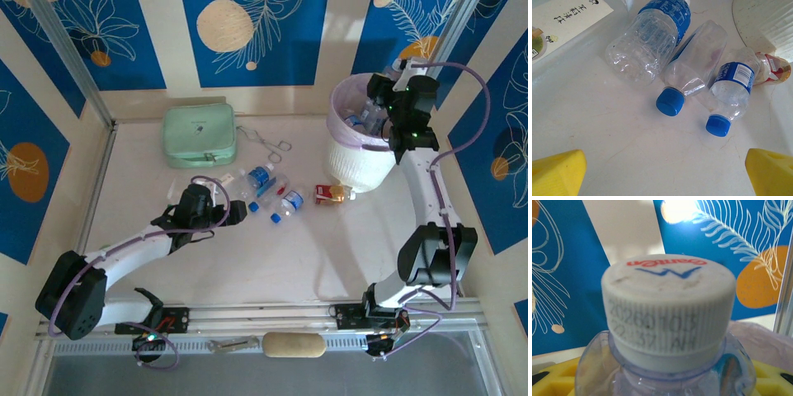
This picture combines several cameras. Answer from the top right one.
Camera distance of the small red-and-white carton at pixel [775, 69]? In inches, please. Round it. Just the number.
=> 11
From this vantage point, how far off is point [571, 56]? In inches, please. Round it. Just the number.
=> 7
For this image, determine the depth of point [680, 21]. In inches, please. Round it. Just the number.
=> 8
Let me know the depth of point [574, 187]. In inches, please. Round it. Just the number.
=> 3
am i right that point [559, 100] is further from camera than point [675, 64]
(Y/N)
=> N
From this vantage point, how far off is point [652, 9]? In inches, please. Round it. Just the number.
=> 7
